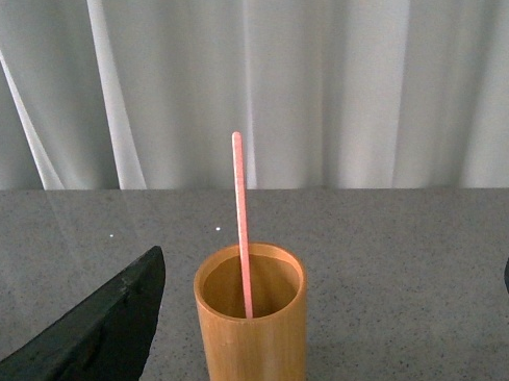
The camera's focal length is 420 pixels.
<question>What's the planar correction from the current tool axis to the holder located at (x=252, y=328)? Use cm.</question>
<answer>3.5 centimeters left, then 15.8 centimeters down</answer>
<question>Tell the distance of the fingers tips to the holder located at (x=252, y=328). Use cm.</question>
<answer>approximately 19.3 centimeters</answer>
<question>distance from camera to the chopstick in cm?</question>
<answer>approximately 32.6 centimeters</answer>
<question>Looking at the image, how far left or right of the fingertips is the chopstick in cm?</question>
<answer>4.8 centimeters left</answer>
